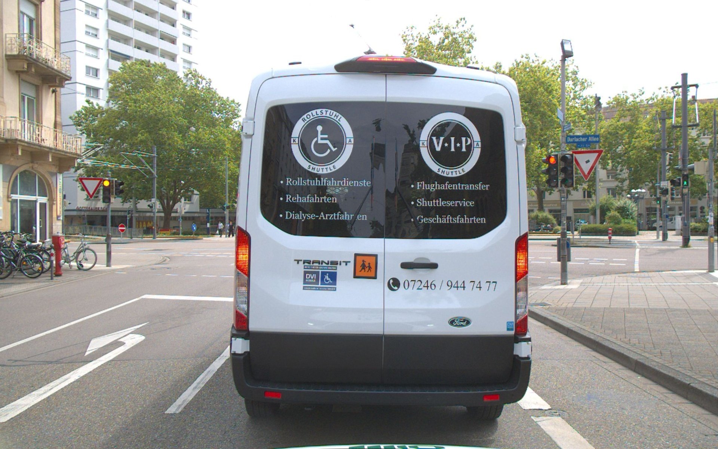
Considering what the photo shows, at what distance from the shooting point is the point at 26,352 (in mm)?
7565

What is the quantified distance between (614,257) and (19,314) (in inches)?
787

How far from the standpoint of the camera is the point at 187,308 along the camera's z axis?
11.2 metres

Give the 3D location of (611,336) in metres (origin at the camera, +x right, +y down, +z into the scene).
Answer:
(3.13, 1.39, 7.66)

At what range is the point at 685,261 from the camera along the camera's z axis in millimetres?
21321

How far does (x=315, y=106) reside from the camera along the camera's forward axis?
3863 mm

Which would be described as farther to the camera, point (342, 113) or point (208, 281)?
point (208, 281)

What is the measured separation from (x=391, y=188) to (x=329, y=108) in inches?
24.5

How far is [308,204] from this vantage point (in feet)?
12.7

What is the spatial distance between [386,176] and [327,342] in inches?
41.3

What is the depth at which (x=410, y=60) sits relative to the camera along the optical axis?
151 inches

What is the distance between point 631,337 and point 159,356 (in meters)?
5.73

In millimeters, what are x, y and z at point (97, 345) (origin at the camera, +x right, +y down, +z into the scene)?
(-3459, 1540, 7819)

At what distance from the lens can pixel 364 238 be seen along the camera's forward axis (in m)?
3.79

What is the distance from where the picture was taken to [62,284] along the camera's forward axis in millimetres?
16410

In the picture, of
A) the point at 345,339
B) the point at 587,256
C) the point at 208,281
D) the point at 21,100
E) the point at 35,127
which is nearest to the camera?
the point at 345,339

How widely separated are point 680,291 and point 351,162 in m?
10.7

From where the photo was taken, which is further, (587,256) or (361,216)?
(587,256)

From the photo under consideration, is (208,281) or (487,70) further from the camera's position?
(208,281)

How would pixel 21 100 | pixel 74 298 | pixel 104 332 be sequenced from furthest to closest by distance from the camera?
pixel 21 100 > pixel 74 298 > pixel 104 332

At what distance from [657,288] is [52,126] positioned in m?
27.8

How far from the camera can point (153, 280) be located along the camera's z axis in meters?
16.9

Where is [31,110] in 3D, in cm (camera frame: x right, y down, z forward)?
(-1579, -496, 2862)
